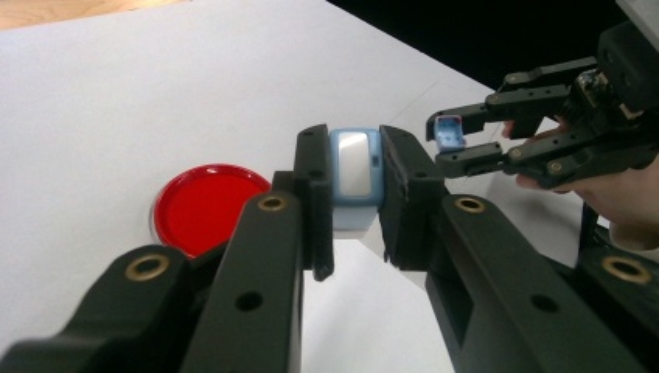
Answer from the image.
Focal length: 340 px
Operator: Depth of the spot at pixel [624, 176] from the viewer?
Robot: Around 22 centimeters.
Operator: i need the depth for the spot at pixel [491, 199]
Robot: Around 30 centimeters.
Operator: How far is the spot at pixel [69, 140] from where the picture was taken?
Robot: Around 23 centimeters.
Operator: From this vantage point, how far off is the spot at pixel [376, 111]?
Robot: Around 35 centimeters.
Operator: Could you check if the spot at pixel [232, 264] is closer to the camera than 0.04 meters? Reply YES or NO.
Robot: NO.
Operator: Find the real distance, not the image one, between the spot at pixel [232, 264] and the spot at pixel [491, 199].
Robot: Around 29 centimeters.
